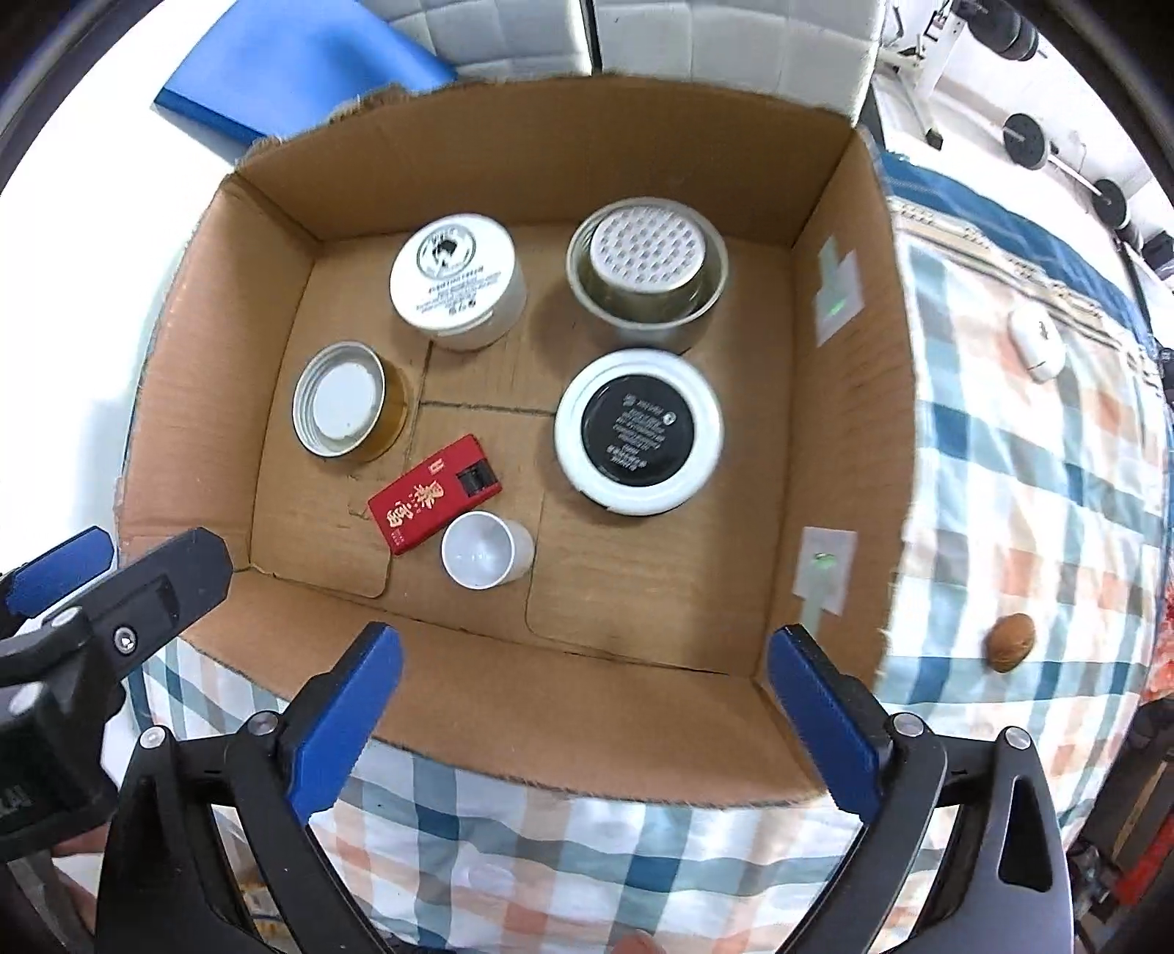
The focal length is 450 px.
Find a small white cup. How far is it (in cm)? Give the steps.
Position in the image: (486, 551)
Edges: (473, 589), (499, 516)
Span in the image = √((499 − 473)² + (589 − 516)²) = 77 px
True span ≈ 3.3 cm
Distance = focal length × true span / span in the image = 450 × 3.3 / 77 = 19.3 cm
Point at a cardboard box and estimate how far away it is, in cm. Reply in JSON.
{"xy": [609, 674], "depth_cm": 19.9}
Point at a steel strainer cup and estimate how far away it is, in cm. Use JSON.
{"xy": [646, 263], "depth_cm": 16.5}
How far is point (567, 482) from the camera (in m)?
0.226
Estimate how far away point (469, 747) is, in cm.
12.2
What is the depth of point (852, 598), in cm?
12.8
